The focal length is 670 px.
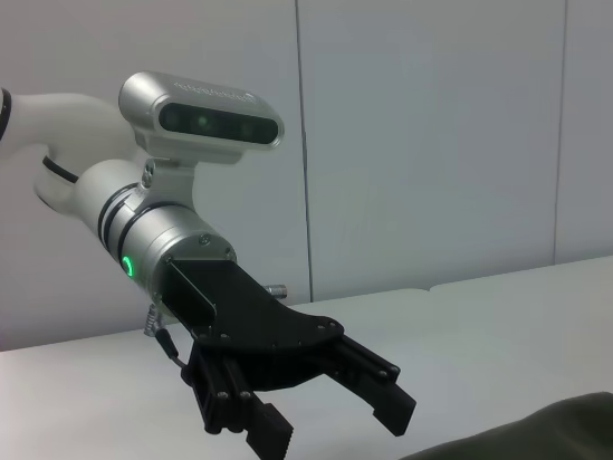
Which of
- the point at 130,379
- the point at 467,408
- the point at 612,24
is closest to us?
the point at 467,408

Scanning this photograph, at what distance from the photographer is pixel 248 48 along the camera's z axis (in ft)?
2.67

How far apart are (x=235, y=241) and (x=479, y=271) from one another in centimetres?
36.7

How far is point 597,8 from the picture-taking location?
3.059 feet

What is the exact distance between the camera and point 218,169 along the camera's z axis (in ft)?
2.74

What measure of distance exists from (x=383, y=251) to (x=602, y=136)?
0.37 metres

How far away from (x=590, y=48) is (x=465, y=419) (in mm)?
613

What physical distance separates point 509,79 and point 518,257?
0.26m

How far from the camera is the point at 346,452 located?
534 millimetres

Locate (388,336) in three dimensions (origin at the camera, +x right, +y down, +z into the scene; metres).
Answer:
(0.093, 0.122, 0.768)

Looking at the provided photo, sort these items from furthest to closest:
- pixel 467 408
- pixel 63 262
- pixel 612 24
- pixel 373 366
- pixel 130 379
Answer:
1. pixel 612 24
2. pixel 63 262
3. pixel 130 379
4. pixel 467 408
5. pixel 373 366

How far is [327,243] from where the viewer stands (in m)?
0.90

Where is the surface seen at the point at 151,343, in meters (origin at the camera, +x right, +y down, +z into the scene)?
(-0.180, 0.132, 0.789)

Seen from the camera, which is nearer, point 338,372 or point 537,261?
point 338,372

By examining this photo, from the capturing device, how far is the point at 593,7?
0.93 m

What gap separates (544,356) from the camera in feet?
2.27

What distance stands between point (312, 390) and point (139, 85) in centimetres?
34.5

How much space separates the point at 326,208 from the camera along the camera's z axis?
2.917 feet

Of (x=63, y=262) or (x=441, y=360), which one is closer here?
(x=441, y=360)

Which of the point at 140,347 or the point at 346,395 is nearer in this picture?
the point at 346,395

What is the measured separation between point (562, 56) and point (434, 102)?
0.20m

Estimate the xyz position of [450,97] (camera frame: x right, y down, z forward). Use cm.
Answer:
(19.2, -17.7, 90.3)

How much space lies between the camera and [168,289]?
44.6cm
